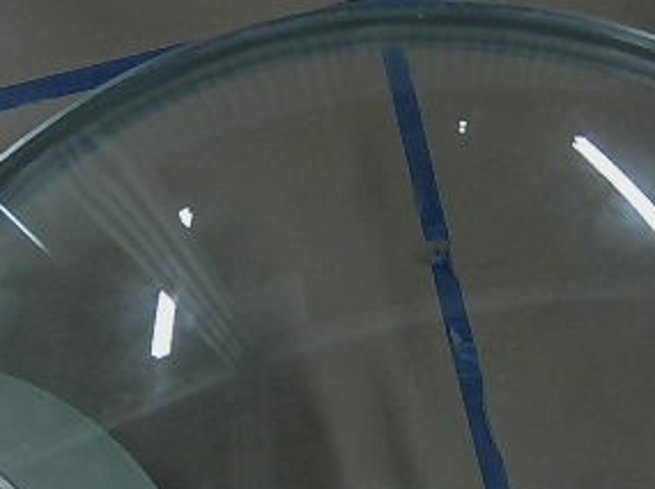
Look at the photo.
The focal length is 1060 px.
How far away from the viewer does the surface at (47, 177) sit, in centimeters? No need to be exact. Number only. 21
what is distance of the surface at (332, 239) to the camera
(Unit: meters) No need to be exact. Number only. 0.40
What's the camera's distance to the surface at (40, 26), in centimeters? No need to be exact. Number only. 47
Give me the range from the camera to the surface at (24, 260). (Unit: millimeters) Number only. 220
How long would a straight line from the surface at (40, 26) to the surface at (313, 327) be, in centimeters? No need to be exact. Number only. 18
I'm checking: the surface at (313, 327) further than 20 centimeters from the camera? yes
